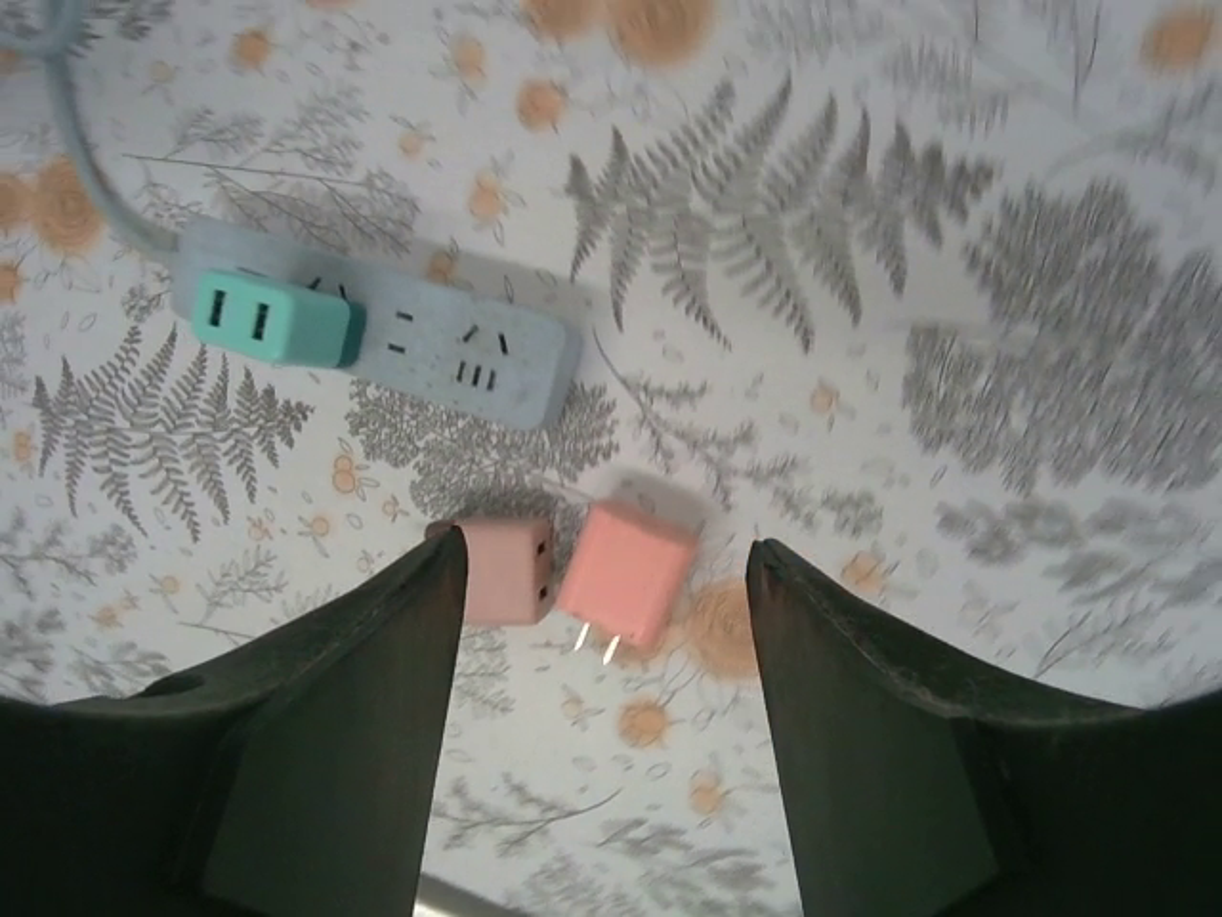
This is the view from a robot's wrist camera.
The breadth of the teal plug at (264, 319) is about one inch.
